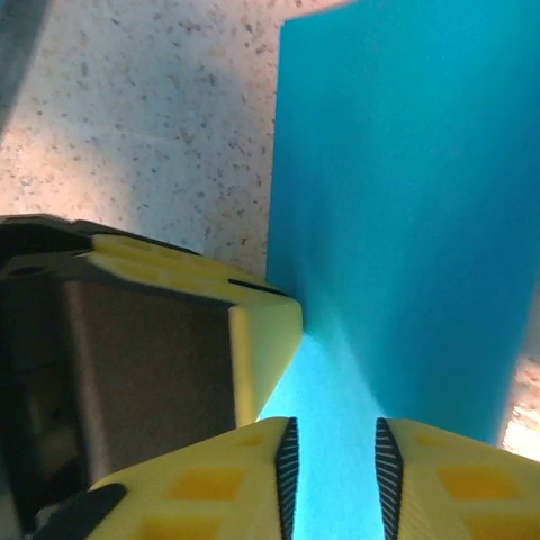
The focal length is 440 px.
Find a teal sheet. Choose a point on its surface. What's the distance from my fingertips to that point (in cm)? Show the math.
Where the fingertips would meet: at (337, 438), depth ≈ 9.3 cm
Teal sheet: at (425, 113), depth ≈ 11.2 cm
Ahead = object depth - fingertip depth = 11.2 - 9.3 = 1.9 cm
Right of the fingertips ≈ 2.3 cm
Down from the fingertips ≈ -7.6 cm
Straight-line distance = sqrt(ahead^2 + right^2 + down^2) = sqrt(1.9^2 + 2.3^2 + (-7.6)^2) = 8.2 cm
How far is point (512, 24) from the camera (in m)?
0.098
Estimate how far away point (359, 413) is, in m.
0.141
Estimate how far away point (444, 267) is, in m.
0.117
